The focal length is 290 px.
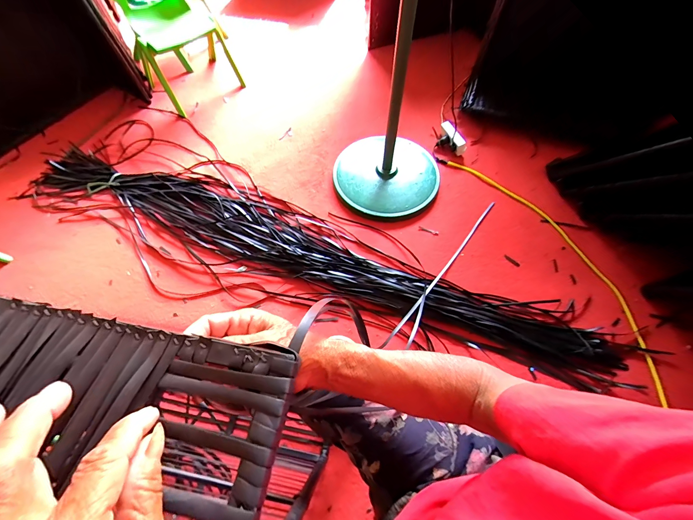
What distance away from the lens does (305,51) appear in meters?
1.54

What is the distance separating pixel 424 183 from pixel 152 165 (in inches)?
41.51

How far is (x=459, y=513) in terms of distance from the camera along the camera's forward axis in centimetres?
27.4

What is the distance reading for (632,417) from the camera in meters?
0.21

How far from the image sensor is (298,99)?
4.431 ft

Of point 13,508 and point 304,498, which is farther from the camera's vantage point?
point 304,498

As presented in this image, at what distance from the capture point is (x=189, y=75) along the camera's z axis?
56.73 inches

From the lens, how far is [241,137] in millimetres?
1231

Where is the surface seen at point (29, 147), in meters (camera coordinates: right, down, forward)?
(-1.311, -0.463, 1.215)

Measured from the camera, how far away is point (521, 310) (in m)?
0.87

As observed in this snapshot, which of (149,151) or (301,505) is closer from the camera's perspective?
(301,505)

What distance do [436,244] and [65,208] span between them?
1.36 m

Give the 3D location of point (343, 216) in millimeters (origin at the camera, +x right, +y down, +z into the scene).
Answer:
(-9, -154, 1034)

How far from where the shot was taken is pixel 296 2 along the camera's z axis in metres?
1.77

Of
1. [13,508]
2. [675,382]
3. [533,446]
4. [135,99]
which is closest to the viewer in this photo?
[13,508]

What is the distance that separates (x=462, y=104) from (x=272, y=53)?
3.364 ft

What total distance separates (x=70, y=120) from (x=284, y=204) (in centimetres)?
107.2

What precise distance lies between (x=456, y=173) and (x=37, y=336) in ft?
3.67

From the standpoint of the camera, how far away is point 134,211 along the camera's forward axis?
42.03 inches

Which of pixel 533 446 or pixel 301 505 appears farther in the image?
pixel 301 505

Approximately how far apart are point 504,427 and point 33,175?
5.590 ft

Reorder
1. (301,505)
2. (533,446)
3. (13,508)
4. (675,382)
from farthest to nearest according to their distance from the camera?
(675,382), (301,505), (533,446), (13,508)

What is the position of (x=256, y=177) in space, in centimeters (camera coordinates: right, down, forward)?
(-34.5, -31.7, 113.1)
